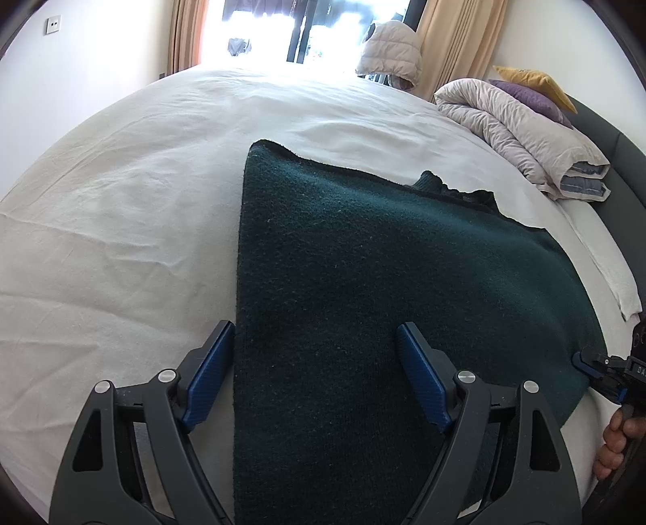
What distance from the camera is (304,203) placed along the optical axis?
0.147m

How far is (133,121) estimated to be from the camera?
228mm

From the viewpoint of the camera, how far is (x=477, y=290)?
0.467 feet

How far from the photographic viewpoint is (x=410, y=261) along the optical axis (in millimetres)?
141

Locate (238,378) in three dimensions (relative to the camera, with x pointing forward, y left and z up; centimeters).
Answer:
(8.7, 3.1, -4.7)

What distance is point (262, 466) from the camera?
0.066 meters

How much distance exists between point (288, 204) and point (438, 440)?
150 mm

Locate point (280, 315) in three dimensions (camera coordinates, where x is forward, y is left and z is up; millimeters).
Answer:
(105, 15, -24)

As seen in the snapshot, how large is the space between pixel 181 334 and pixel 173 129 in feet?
0.825

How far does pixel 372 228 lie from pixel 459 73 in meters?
2.561

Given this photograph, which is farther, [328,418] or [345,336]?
[345,336]

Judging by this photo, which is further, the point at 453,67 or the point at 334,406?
the point at 453,67

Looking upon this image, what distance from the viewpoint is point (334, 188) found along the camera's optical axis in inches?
6.60

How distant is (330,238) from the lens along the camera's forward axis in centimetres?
13.4

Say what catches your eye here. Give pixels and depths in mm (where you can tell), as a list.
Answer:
- dark headboard [617, 161]
- dark green knit garment [384, 291]: 125 mm
- white bed [120, 225]: 127 mm
- padded jacket [389, 53]: 1390 mm

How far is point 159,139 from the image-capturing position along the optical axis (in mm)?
211

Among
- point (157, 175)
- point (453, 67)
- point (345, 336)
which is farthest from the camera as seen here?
point (453, 67)

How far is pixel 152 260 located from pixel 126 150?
167 mm
